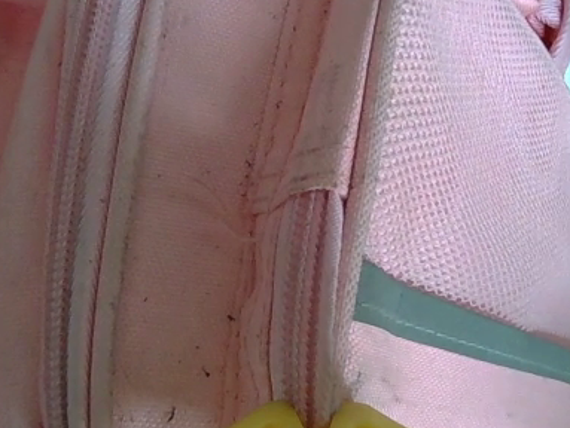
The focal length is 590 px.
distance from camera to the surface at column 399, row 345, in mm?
around 111 mm

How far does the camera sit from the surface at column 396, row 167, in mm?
around 107 mm

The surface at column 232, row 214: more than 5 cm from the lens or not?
yes

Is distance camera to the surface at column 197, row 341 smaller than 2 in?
no

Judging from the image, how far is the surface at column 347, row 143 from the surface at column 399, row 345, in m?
around 0.040 m

